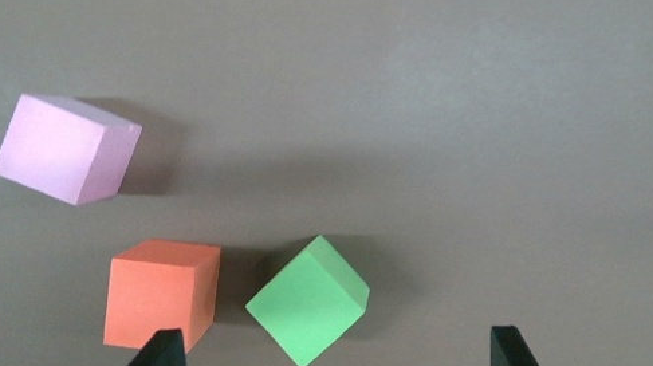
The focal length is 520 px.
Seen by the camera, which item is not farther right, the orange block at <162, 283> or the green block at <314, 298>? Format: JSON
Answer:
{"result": "the orange block"}
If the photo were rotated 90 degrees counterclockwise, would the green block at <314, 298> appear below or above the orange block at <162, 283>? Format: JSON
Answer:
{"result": "above"}
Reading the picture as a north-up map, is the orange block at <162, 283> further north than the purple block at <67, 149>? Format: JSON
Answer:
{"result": "no"}
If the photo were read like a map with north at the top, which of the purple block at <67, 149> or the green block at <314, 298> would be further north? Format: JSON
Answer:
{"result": "the purple block"}
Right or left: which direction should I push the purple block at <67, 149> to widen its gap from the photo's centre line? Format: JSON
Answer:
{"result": "left"}
